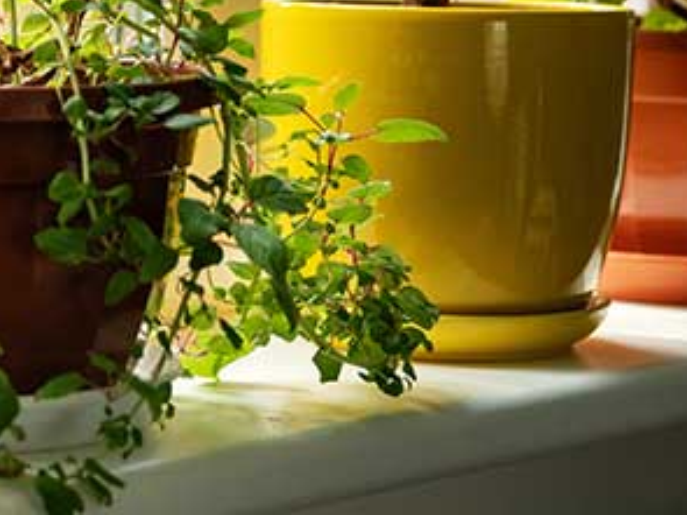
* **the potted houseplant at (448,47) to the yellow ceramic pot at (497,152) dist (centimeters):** 5
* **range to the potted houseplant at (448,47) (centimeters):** 144
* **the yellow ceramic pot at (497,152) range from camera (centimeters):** 144
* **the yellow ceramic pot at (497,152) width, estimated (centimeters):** 17
